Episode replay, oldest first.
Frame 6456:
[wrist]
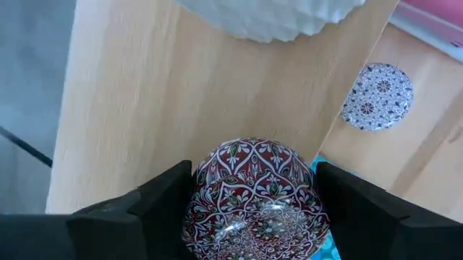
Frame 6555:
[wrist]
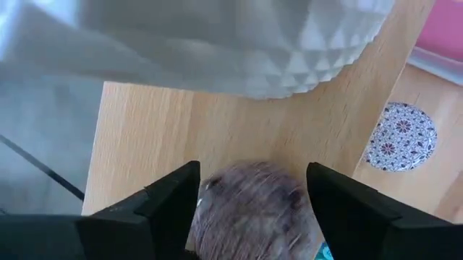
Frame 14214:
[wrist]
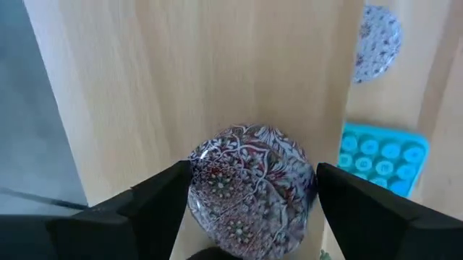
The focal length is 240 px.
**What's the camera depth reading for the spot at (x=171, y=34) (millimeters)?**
It's about 123 mm away.

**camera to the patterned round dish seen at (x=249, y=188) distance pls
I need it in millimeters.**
About 99 mm from the camera.

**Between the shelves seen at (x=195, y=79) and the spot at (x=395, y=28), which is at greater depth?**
The spot at (x=395, y=28), I'd say.

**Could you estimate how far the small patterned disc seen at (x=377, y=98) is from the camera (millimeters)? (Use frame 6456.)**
Roughly 222 mm from the viewpoint.

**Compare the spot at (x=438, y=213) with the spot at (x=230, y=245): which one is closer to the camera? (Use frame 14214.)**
The spot at (x=438, y=213) is in front.

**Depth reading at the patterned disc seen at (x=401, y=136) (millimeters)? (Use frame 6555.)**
That's 217 mm.

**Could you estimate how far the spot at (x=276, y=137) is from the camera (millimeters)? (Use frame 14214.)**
103 mm, roughly.

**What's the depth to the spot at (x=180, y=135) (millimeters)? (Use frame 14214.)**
That's 148 mm.

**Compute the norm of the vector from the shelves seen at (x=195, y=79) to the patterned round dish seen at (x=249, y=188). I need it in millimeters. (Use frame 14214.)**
Straight line: 68 mm.

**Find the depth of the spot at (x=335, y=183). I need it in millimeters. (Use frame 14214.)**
It's 86 mm away.

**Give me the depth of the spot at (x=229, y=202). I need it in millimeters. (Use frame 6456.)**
Maybe 81 mm.

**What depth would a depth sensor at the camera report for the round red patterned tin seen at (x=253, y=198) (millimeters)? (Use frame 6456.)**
Depth: 80 mm.

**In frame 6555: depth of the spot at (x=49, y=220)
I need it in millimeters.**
It's roughly 36 mm from the lens.

